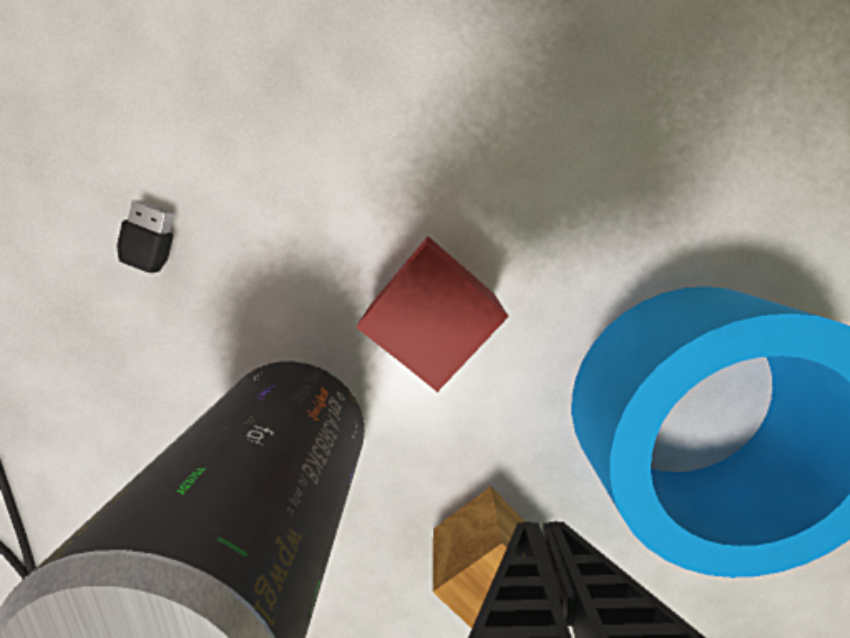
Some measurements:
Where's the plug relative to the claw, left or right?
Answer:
left
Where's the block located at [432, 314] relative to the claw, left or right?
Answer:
left
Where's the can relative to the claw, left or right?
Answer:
left
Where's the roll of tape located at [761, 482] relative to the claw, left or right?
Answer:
right
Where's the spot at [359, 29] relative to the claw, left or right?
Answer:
left
